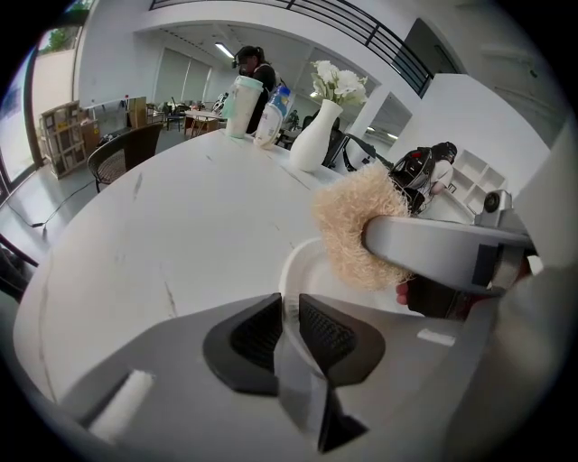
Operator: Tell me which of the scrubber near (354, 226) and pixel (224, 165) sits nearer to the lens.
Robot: the scrubber near (354, 226)
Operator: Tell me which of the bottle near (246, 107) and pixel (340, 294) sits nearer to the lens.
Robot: pixel (340, 294)
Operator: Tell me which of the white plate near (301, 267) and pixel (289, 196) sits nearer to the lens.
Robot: the white plate near (301, 267)
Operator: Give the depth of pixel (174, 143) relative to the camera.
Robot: roughly 191 cm
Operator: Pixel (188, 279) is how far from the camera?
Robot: roughly 9 cm
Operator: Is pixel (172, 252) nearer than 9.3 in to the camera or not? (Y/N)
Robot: Y
